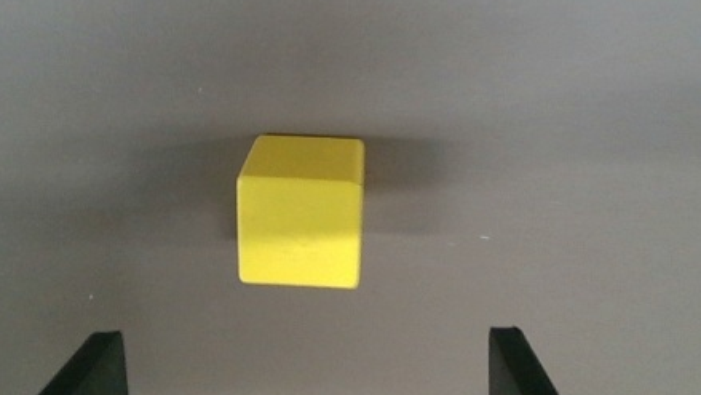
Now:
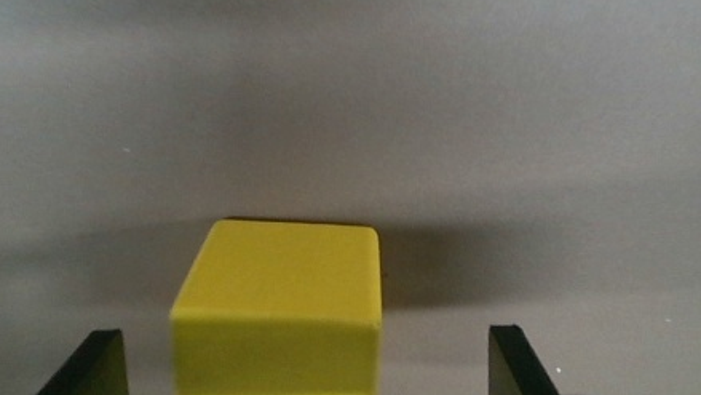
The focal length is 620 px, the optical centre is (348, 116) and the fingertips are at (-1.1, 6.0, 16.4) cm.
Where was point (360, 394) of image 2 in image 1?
[350, 229]
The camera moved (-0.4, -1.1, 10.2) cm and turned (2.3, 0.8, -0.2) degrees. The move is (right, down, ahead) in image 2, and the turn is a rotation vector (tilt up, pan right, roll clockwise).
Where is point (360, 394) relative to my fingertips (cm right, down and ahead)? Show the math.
In image 1: (350, 229)
Lens distortion: small
Without the rotation = (350, 229) rotated by (-2.3, -0.8, 0.2) degrees = (341, 255)
Disparity in y = 255 - 394 = -139 px
Pixels from centre = 255 - 116 = 139 px
Depth = (focal length × move down - pixels from centre × move ahead) / disparity = (620 × (-1.1) - 139 × 10.2) / (-139) = (-682 - 1417.8) / (-139) = -2099.8 / (-139) = 15.1 cm
Right of the camera = (x - centre x) × depth / focal length = (360 - 348) × 15.1 / 620 = 0.3 cm
Down from the camera = (y - centre y) × depth / focal length = (394 - 116) × 15.1 / 620 = 6.8 cm
Offset = (right, down, depth) - fingertips = (0.3, 6.8, 15.1) - (-1.1, 6.0, 16.4) = (1.4, 0.8, -1.3) cm
Between the fingers? yes
